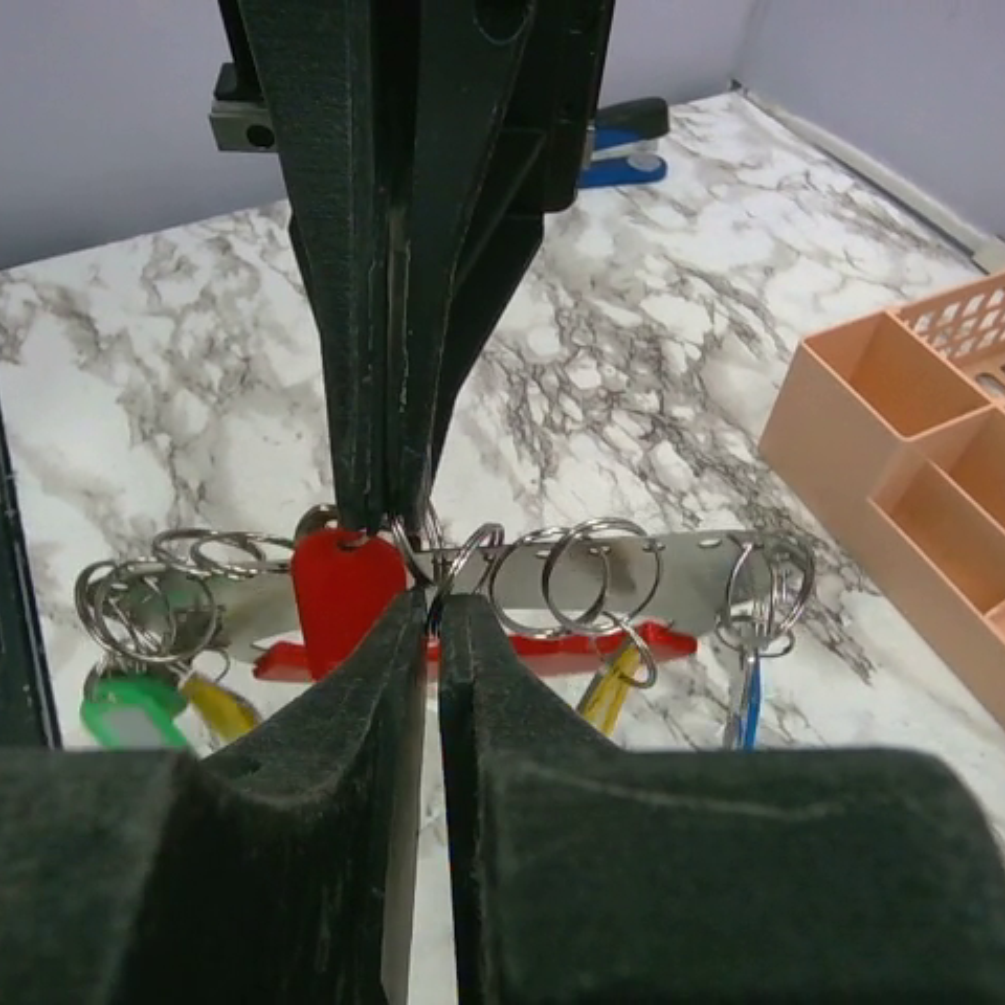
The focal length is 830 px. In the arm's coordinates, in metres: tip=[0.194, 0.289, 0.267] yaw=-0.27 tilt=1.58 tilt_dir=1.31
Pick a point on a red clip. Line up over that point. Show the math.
Red clip: at (348, 574)
Spot straight below the gripper: (442, 939)
Gap right in the picture ≈ -0.016 m
Gap up in the picture ≈ 0.006 m
Picture right, in the arm's axes = (cos(yaw), sin(yaw)) = (cos(-0.27), sin(-0.27)) = (0.964, -0.267)
Picture up, in the arm's axes = (-sin(yaw), cos(yaw)) = (0.267, 0.964)
Move = gap right * picture right + gap up * picture up = -0.016 * (0.964, -0.267) + 0.006 * (0.267, 0.964) = (-0.014, 0.010) m
New position = tip + move = (0.194, 0.289) + (-0.014, 0.010) = (0.180, 0.299) m
Distance to move = sqrt((-0.014)^2 + 0.010^2) = 0.017 m
Lined up already (within 0.02 m)? 0.017 < 0.02, so yes
